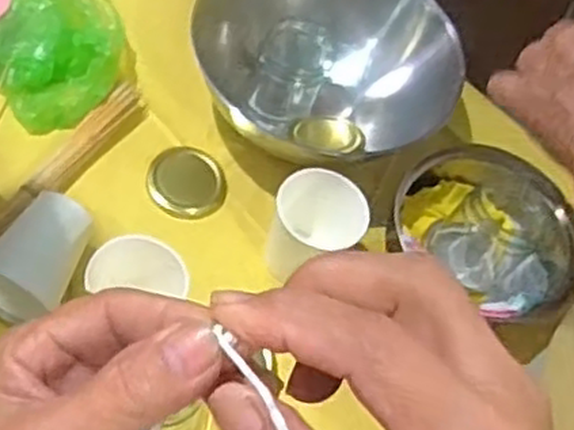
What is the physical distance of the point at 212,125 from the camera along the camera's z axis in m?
0.741

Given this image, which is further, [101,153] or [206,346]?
[101,153]

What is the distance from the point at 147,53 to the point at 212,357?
591 millimetres

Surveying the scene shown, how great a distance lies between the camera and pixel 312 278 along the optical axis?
0.229m

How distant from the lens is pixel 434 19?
2.325 feet

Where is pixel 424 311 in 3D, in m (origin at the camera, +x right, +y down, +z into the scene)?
(0.035, 0.026, 0.220)

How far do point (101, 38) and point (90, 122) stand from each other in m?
0.076

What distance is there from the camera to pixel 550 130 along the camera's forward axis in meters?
0.490

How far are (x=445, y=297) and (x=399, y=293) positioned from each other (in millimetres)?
12

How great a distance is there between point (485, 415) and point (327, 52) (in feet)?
1.847

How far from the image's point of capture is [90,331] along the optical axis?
235 mm

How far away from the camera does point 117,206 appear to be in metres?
0.677

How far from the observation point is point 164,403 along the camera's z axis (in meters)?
0.213

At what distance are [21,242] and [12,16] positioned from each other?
0.751ft

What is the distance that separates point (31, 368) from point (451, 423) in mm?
120

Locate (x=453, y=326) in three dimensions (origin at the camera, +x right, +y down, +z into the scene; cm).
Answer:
(4.3, 3.0, 21.9)

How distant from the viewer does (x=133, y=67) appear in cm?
75.2

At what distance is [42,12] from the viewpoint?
0.698 metres

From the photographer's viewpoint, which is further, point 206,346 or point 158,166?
point 158,166

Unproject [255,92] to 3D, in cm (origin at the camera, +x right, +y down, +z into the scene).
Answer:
(-3.3, -11.6, 76.4)
